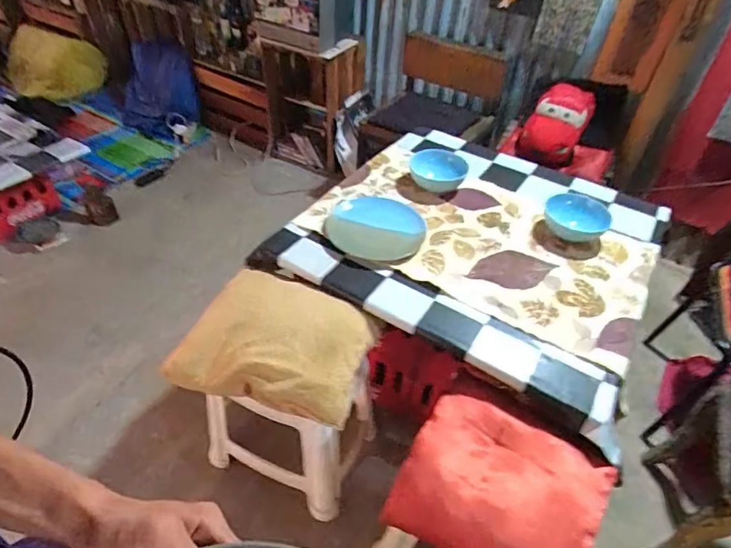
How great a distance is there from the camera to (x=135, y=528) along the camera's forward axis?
0.284 metres

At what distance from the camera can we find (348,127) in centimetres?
209.6

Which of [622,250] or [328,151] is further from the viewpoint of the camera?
[328,151]

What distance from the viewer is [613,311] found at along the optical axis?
106.5 cm

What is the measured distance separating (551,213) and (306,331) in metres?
0.747

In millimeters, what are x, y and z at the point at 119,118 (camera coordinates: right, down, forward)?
(-1183, -749, 2283)

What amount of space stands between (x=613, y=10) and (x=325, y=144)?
4.056 feet

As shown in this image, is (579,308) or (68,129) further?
(68,129)

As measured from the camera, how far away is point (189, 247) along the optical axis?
185.0 cm

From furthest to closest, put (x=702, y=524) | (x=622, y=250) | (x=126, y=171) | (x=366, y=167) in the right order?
(x=126, y=171)
(x=366, y=167)
(x=622, y=250)
(x=702, y=524)

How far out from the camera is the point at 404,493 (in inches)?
33.80

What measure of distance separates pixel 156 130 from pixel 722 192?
239.4cm

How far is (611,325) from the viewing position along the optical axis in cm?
102.4

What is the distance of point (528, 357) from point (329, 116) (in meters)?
1.541

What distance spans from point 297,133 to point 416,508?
70.80 inches

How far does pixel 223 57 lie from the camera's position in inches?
82.83

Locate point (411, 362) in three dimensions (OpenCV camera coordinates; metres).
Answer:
(0.122, 0.237, 1.261)

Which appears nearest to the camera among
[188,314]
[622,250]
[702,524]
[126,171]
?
[702,524]

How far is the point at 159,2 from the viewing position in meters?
1.966

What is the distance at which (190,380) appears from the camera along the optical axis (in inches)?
38.00

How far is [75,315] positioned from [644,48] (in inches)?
90.46

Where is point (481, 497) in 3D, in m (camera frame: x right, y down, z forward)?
(0.206, 0.397, 0.834)
